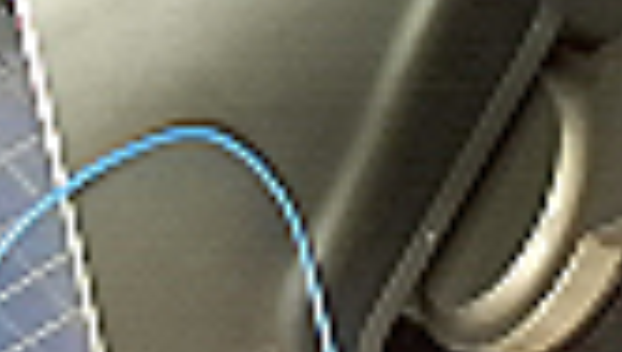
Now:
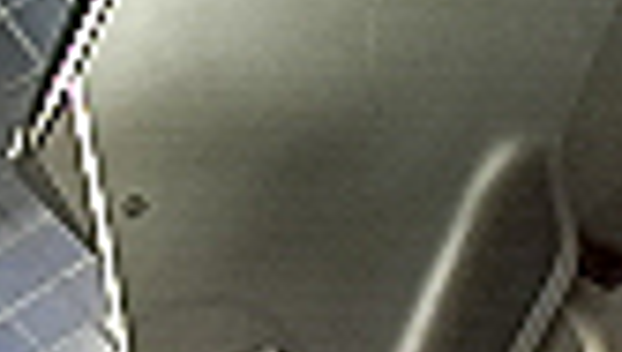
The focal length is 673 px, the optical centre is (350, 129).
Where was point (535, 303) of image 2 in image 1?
[509, 67]
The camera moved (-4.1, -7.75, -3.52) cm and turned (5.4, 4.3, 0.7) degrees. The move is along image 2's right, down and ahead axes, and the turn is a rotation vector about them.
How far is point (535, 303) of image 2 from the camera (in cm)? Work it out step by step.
Match in image 1: (509, 67)
Lens distortion: small
Without the rotation = (509, 67) rotated by (-5.4, -4.3, -0.7) degrees = (456, 129)
Disparity in y = 129 - 303 = -174 px
Pixels from centre = 129 - 129 = 0 px
Depth = (focal length × move down - pixels from centre × move ahead) / disparity = (673 × (-7.75) - 0 × (-3.52)) / (-174) = (-5215.75 - 0) / (-174) = -5215.75 / (-174) = 30.0 cm
